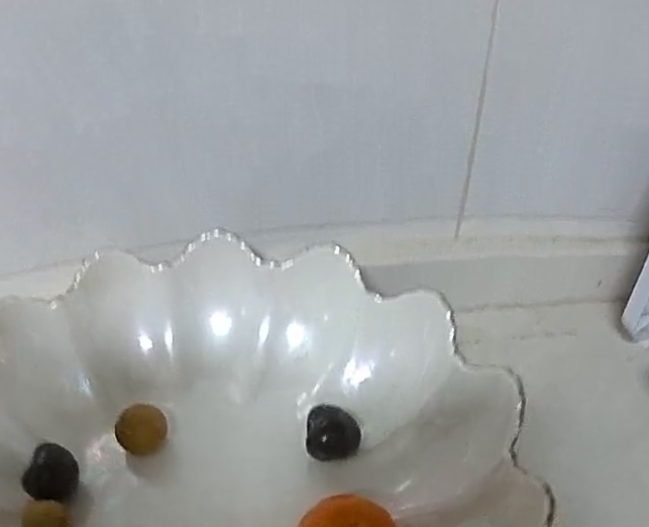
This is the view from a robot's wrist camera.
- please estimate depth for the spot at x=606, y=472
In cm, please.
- 30.7 centimeters.
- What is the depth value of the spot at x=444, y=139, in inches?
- 13.9 inches.
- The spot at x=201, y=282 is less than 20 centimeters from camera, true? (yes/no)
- No.
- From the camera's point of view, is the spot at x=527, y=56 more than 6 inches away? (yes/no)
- Yes.
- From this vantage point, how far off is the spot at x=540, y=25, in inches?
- 12.6 inches.
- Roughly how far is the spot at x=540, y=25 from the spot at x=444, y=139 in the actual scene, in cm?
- 8.9 centimeters.
